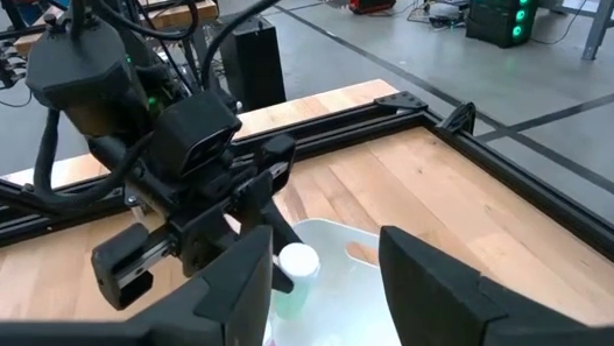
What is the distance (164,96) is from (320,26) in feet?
13.763

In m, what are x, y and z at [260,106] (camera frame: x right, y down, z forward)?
(-0.300, -0.422, 2.410)

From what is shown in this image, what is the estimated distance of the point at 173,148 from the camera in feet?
0.790

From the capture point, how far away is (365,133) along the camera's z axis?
0.554 meters

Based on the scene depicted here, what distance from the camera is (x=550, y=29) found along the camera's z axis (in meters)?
3.395

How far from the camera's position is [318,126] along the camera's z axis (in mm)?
573

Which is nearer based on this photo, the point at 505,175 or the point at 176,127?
the point at 176,127

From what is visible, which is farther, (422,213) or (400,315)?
(422,213)

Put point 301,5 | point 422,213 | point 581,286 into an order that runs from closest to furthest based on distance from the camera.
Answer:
1. point 581,286
2. point 422,213
3. point 301,5

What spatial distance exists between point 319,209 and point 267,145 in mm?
151

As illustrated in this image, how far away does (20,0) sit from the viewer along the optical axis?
5.272 ft

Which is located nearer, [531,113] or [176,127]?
[176,127]

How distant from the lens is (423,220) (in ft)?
1.368

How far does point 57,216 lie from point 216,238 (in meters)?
0.311

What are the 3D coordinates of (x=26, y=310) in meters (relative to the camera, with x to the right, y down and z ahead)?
(-0.278, 0.136, 0.358)

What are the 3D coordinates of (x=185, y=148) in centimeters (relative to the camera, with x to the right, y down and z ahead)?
(-7.6, -1.5, 23.4)

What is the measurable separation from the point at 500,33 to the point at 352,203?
3407 millimetres

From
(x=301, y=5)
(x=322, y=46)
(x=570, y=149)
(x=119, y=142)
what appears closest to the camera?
(x=119, y=142)

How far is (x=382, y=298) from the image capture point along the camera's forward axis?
1.052 ft

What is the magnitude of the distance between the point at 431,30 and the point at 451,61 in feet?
2.713

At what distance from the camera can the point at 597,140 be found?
1.967 metres

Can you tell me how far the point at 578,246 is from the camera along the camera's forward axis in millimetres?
369

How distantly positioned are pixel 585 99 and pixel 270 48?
191.8cm
